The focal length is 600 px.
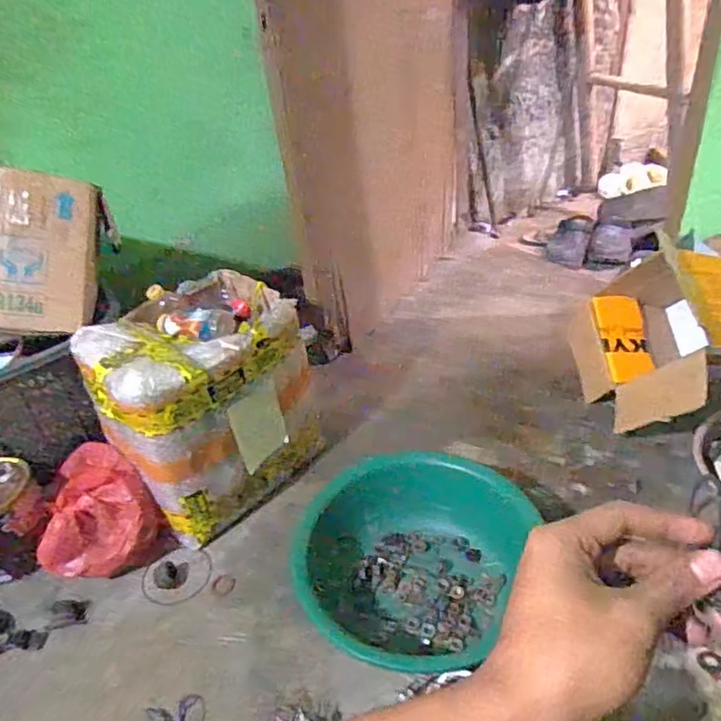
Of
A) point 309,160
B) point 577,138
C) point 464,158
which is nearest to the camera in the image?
point 309,160

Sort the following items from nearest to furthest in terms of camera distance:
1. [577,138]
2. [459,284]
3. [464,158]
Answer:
[459,284] < [464,158] < [577,138]

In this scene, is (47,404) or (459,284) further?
(459,284)

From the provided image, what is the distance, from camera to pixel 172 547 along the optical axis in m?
1.02

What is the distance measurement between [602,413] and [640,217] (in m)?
0.92

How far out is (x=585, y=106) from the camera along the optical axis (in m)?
2.01

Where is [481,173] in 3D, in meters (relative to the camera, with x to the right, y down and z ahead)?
(0.383, -0.596, 1.922)

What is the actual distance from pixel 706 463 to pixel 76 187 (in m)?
1.15

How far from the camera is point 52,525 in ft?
3.18

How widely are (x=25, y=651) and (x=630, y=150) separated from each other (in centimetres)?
224.3

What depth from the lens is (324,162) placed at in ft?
4.18

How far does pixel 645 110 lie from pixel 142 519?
2218 mm

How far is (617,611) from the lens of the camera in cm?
27.9

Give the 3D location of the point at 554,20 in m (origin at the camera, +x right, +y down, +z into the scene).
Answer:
(0.578, -1.016, 1.804)

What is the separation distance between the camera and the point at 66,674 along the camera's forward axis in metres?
0.93

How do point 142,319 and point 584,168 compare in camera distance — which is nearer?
point 142,319

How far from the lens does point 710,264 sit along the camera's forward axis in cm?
104.9

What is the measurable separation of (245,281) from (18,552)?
0.62m

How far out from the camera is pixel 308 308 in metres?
1.38

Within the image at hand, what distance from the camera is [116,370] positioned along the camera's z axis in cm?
92.0

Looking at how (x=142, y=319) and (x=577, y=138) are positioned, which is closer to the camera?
(x=142, y=319)

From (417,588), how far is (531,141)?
1594 mm

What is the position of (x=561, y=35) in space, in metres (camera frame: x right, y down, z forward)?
(0.612, -0.989, 1.839)
